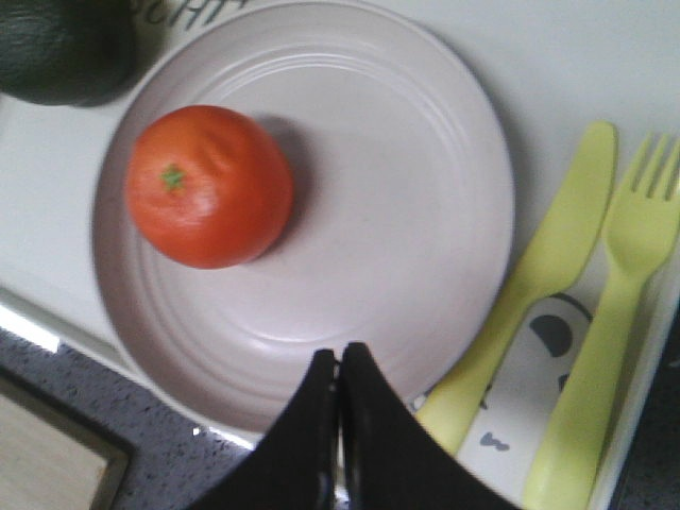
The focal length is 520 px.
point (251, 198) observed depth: 8.2 in
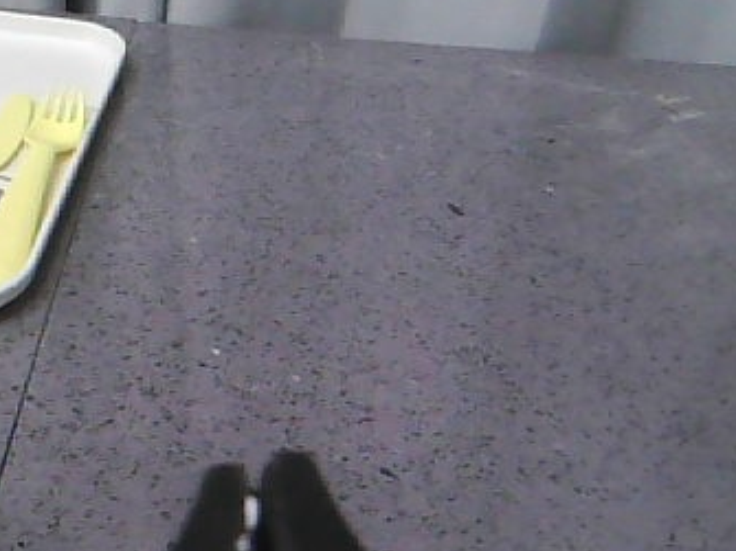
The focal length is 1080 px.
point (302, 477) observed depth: 4.3 in
